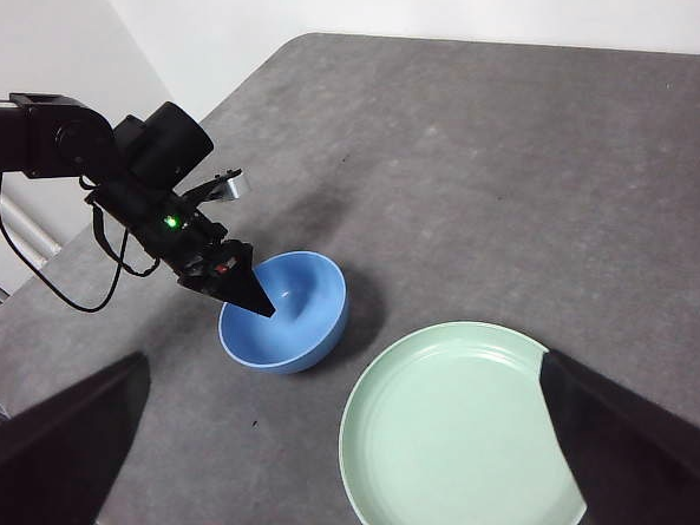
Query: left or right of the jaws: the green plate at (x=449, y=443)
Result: Right.
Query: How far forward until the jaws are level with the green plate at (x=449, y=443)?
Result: 0.240 m.
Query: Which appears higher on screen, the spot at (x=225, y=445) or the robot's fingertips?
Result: The robot's fingertips.
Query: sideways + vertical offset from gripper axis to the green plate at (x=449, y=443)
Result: Right: 0.084 m, down: 0.239 m.
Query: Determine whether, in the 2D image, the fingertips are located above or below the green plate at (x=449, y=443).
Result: Above.
